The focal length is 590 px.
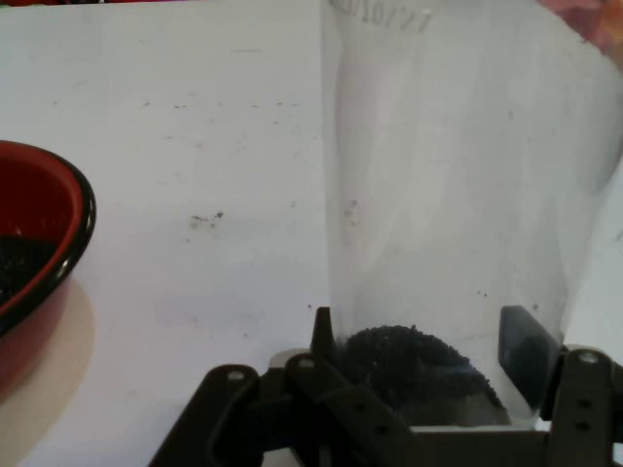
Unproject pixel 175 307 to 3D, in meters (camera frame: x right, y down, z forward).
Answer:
(-0.060, 0.033, 0.260)

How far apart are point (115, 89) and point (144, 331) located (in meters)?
0.28

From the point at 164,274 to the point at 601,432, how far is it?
0.21 meters

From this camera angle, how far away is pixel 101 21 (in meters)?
0.62

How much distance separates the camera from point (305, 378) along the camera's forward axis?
128mm

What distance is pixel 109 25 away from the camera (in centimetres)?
60.5

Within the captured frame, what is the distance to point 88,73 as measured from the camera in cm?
49.8

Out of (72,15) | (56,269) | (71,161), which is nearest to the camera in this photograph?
(56,269)

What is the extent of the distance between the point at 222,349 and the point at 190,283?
46 mm

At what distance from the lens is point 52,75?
0.50m

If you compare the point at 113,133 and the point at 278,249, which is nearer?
the point at 278,249

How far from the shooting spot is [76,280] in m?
0.28

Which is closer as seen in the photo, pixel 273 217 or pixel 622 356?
pixel 622 356

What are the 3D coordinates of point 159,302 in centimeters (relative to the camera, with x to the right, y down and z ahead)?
(-6.8, 3.0, 26.4)

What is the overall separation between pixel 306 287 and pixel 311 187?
8.7cm

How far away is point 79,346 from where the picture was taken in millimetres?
244

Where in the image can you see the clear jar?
[458,194]

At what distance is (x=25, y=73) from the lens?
19.83 inches
